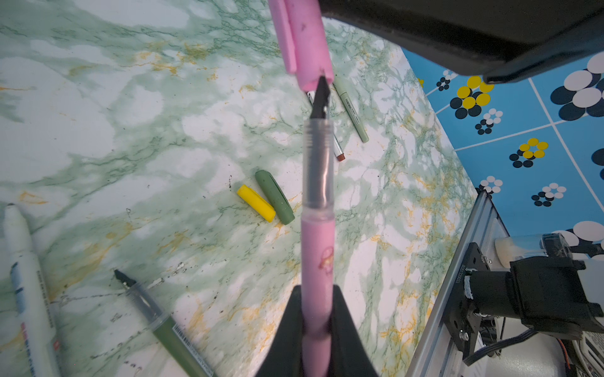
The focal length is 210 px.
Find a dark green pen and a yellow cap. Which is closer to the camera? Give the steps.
Dark green pen: pixel (162, 325), depth: about 13.9 cm
Yellow cap: pixel (246, 193), depth: about 19.6 cm
Depths: 13.9 < 19.6
Closer: dark green pen
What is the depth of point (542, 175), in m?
0.496
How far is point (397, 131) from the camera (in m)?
0.408
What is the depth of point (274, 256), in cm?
20.4
